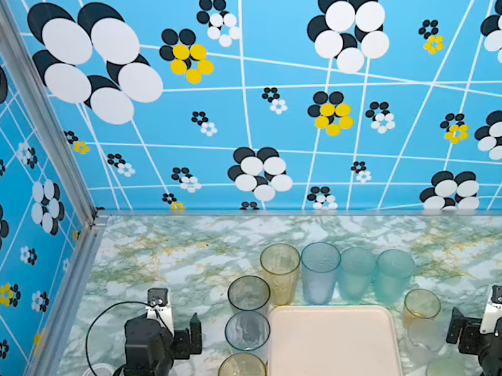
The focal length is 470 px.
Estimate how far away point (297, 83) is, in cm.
99.8
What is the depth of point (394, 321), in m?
1.012
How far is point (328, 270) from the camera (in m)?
0.955
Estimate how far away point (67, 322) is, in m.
1.048
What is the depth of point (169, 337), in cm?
85.3
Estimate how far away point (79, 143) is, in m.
1.108
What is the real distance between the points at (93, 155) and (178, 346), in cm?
55.4
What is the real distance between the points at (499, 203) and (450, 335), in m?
0.528
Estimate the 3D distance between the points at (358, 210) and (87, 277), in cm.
71.1
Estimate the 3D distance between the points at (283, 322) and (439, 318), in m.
0.326
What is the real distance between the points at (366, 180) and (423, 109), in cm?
23.1
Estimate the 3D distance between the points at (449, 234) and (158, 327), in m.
0.777
